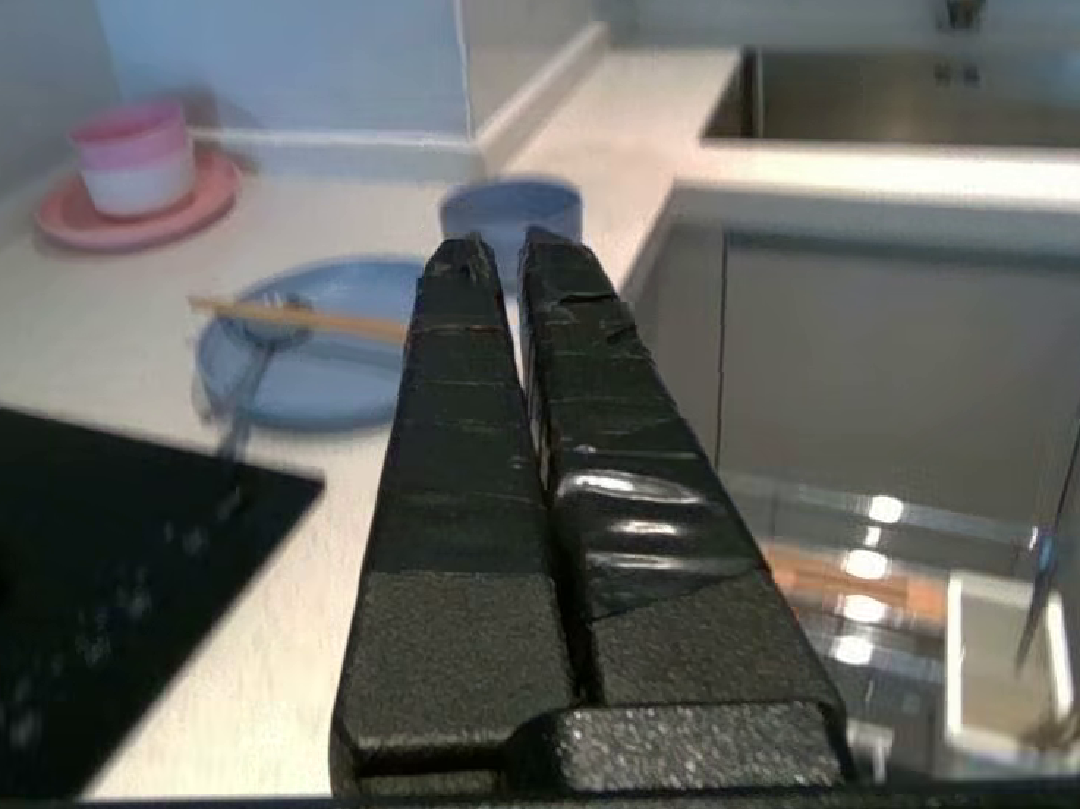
**Quick one: depth of the bowl near [134, 145]?
(A) 0.845 m
(B) 0.441 m**
A

**width check, the bowl near [134, 145] vs 0.04 m: is it wider
(A) No
(B) Yes**
B

